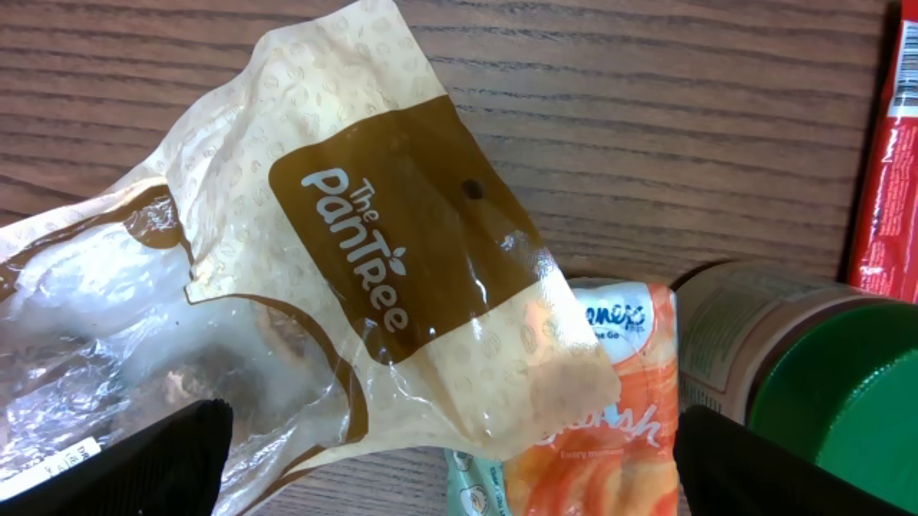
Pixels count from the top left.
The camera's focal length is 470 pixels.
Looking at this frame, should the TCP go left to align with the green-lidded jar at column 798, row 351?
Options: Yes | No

No

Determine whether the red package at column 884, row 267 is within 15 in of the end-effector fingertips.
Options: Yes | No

Yes

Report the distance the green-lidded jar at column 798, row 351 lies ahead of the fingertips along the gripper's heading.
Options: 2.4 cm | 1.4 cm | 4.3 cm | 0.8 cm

2.4 cm

